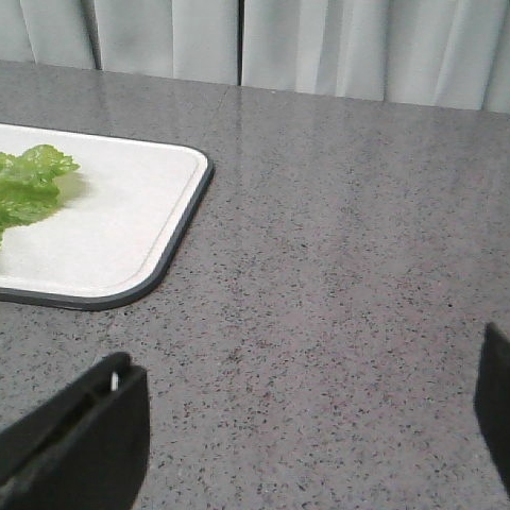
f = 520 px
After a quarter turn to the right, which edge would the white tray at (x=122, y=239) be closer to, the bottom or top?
Top
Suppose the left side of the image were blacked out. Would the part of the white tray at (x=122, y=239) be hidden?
Yes
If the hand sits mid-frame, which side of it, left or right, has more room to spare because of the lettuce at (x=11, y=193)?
Right
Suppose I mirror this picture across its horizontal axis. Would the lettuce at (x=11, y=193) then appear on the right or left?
Left
